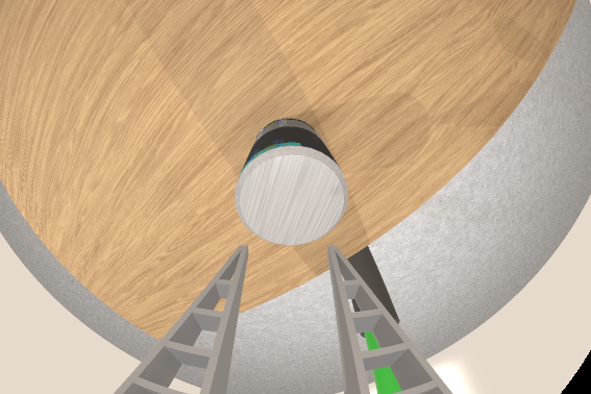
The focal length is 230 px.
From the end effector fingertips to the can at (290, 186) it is 4.3 cm.
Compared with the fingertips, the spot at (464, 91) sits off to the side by 22.5 cm to the right.
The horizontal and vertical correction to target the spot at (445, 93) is 19.1 cm to the right and 7.8 cm up.
